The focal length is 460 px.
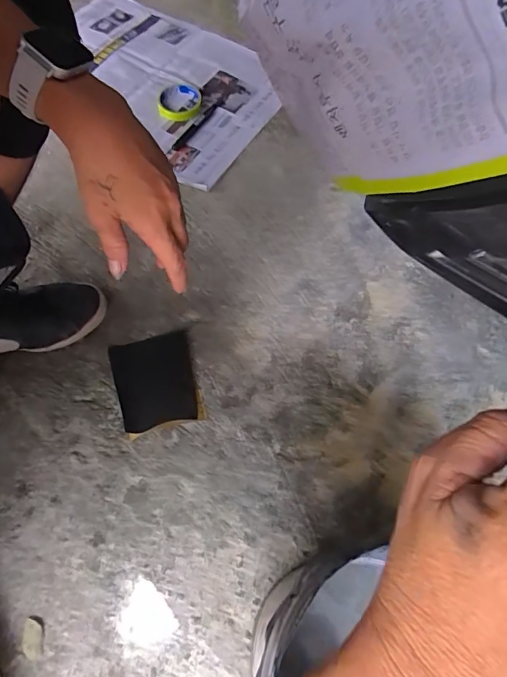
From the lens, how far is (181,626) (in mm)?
547

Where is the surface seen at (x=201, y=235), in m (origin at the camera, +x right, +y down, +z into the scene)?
(-0.090, -0.178, 0.761)

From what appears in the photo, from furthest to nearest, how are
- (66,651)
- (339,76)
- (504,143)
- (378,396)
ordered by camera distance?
(378,396) → (66,651) → (339,76) → (504,143)

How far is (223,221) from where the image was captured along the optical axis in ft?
2.54

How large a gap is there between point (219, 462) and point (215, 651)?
0.20 meters

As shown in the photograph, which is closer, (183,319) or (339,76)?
(339,76)

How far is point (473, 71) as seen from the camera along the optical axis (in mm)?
161

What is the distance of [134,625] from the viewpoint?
21.31 inches

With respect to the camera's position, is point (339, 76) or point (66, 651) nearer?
point (339, 76)

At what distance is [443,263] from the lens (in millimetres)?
243

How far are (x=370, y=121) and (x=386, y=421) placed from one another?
52.9 centimetres

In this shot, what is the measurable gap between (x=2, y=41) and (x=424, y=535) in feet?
1.28

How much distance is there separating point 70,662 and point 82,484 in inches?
7.23

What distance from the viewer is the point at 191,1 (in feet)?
3.18

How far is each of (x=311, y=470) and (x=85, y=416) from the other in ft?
1.04

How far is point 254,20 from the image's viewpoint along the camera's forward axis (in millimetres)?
214

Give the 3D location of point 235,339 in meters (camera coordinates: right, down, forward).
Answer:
(-0.030, -0.001, 0.689)

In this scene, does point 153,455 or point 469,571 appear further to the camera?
point 153,455

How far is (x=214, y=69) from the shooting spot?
35.32 inches

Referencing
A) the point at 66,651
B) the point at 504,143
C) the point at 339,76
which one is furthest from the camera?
the point at 66,651

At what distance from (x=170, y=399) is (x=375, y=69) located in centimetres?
50.2

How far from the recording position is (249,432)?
2.104ft

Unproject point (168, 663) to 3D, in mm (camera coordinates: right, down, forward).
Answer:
(-97, 358, 532)
